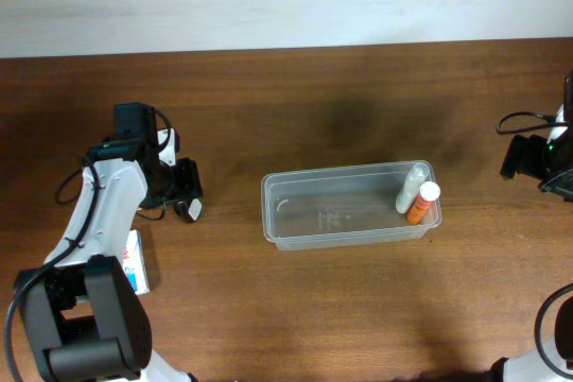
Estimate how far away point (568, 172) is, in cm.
66.7
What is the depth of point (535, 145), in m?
0.72
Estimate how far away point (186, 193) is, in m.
0.79
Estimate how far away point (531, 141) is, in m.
0.72
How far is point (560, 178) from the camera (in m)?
0.69
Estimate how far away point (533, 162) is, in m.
0.71
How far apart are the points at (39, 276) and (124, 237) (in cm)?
10.3
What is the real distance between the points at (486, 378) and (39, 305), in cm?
59.1
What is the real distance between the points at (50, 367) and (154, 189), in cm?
31.2
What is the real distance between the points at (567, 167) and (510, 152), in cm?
9.5
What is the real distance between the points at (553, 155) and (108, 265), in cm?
57.5
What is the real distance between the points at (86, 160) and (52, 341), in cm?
23.6
